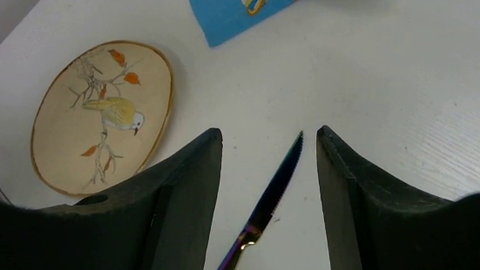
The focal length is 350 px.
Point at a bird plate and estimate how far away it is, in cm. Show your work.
Position in the image: (101, 118)
Edge pixels: (65, 192), (139, 43)
Span in the image = sqrt((139 - 65)^2 + (192 - 43)^2) = 166 px
Physical span: about 19.3 cm
Depth = focal length * physical span / span in the image = 350 * 19.3 / 166 = 40.7 cm
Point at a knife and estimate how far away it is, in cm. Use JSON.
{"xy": [264, 210], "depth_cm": 33.5}
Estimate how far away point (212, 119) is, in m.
0.39
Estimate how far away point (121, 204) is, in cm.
6.9
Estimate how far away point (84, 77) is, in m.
0.46
